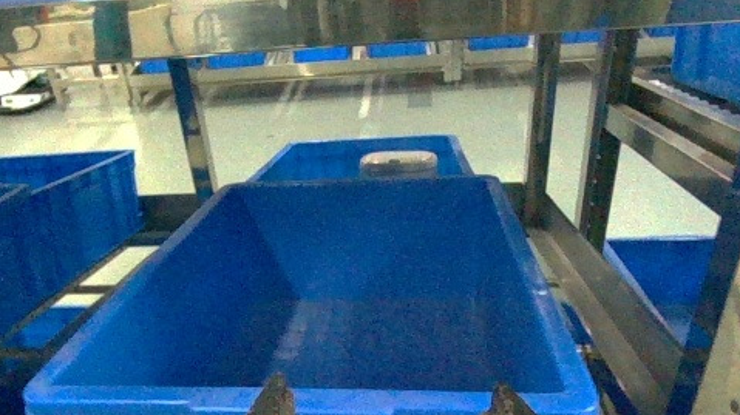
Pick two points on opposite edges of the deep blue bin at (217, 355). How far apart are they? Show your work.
Real size ~ 40.5 cm
Opposite edges: (27, 413), (536, 258)
Size in pixels = sqrt((536 - 27)**2 + (413 - 258)**2) = 532 px
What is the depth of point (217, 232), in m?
0.719
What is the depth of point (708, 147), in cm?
79.0
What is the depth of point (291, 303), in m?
0.840
